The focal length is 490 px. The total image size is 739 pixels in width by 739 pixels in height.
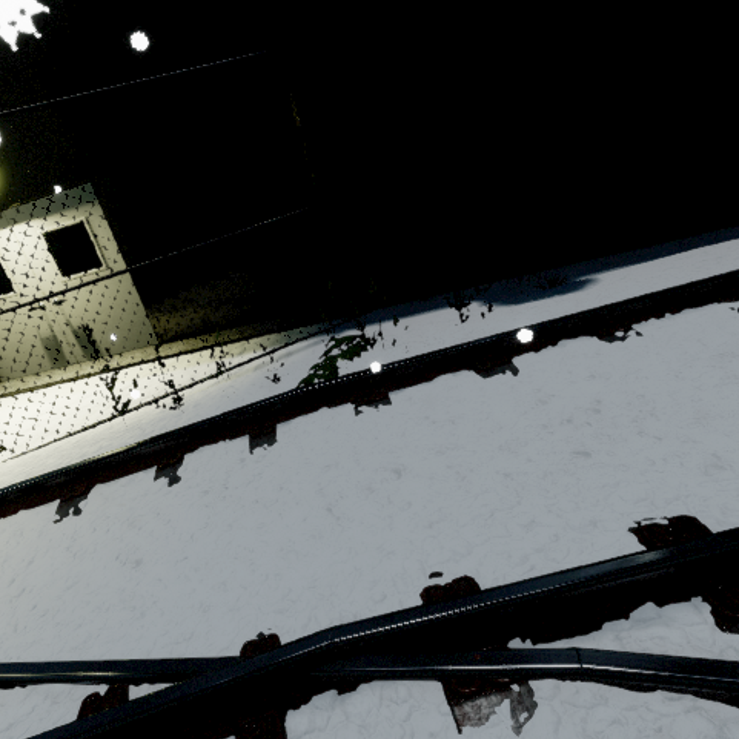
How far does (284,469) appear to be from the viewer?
315cm

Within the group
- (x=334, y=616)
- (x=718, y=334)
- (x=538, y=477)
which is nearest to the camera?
(x=334, y=616)

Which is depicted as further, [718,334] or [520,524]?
[718,334]

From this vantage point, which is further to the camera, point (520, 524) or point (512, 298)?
point (512, 298)

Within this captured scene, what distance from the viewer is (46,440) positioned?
5.16 meters

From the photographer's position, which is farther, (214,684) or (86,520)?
(86,520)

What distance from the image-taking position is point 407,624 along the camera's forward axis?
1.78 metres

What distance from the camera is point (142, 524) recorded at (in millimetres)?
2989

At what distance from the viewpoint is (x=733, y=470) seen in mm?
2345

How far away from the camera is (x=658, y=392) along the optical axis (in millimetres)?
3014

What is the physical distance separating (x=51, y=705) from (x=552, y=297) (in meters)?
4.56

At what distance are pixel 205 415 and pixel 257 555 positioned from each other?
190 centimetres

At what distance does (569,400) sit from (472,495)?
99 cm

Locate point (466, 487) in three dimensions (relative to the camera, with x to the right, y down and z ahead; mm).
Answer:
(477, 593, 2614)

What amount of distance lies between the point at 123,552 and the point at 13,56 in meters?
6.45

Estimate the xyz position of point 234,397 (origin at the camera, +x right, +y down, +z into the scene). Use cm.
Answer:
(-123, 24, 434)

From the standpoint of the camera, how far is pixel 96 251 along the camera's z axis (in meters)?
6.68

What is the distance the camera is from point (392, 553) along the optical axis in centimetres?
231

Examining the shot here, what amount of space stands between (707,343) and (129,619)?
369cm

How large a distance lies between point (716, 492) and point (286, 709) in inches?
75.3

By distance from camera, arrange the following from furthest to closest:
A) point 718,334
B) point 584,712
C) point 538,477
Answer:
point 718,334 > point 538,477 > point 584,712

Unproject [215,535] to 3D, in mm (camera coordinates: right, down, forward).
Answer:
(-862, 912, 2715)

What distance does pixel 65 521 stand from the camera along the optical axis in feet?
10.5
